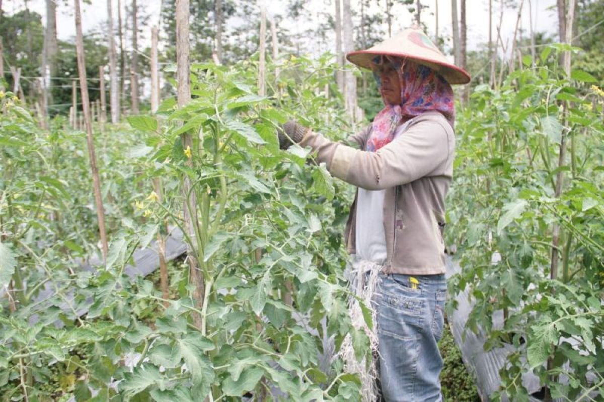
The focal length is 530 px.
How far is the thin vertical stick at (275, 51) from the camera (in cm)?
288.4
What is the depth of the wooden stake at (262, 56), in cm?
190.4
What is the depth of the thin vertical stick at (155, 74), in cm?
205.3
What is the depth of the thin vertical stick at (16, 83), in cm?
364.6
